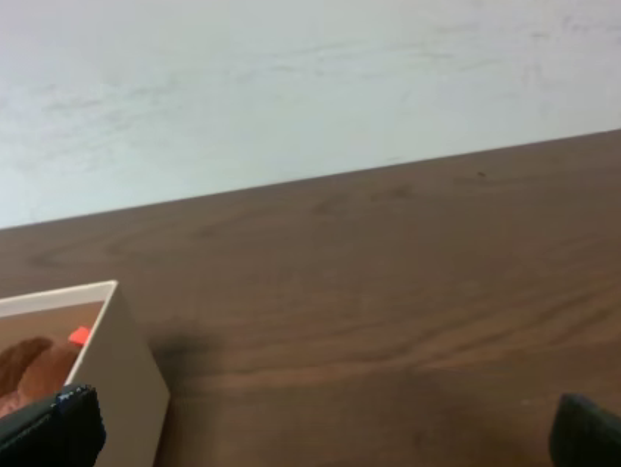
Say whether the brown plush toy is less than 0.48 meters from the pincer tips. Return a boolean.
true

